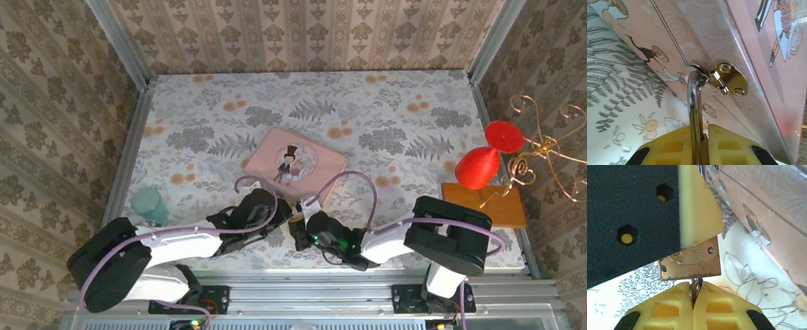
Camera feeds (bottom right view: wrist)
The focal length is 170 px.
<question>Please say distance from gripper finger tip until the key at [697, 285]. Round it. Reply in plain English.</question>
<answer>That's about 1 centimeter.</answer>
<question>depth of the padlock at [689, 263]
Round it. Reply in plain English.</question>
<answer>Roughly 8 centimeters.</answer>
